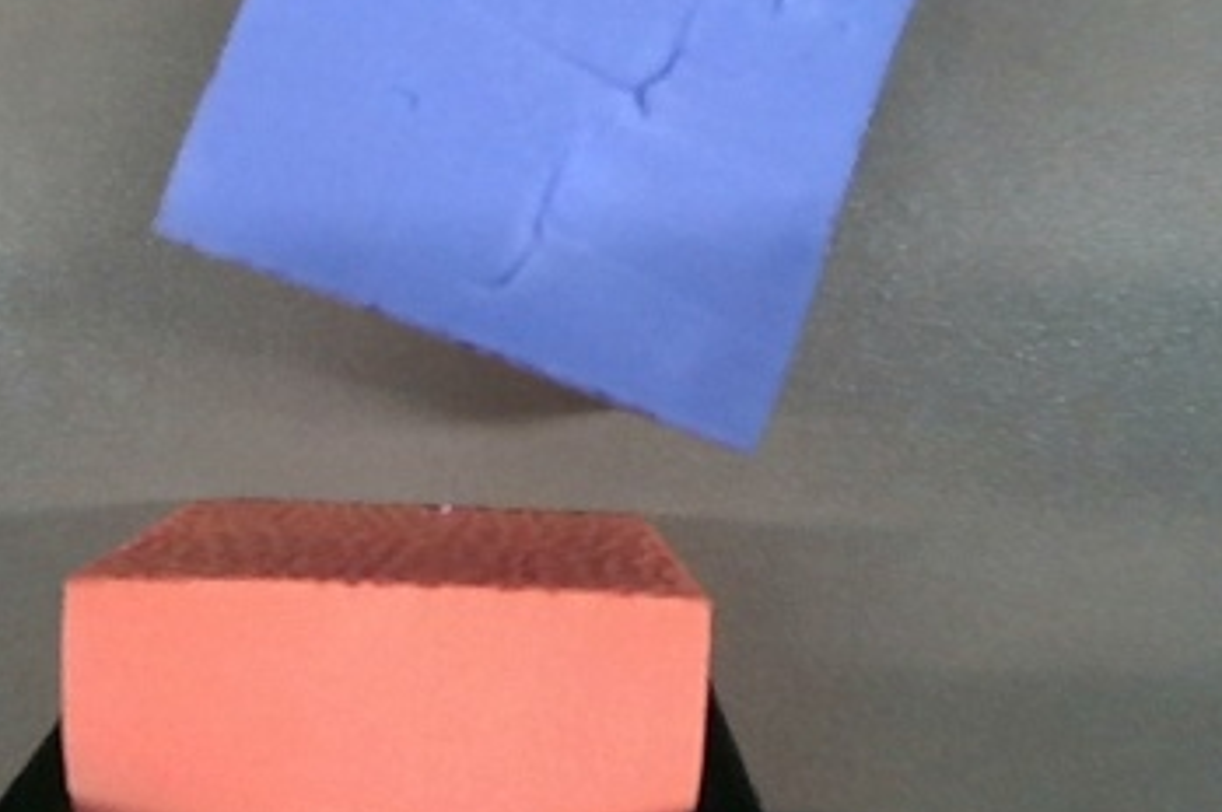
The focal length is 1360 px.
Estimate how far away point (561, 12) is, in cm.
12.5
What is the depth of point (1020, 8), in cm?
18.5
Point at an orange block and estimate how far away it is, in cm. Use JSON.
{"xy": [386, 743], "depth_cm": 12.3}
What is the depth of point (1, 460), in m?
0.181
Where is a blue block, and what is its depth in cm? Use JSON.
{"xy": [540, 96], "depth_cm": 12.4}
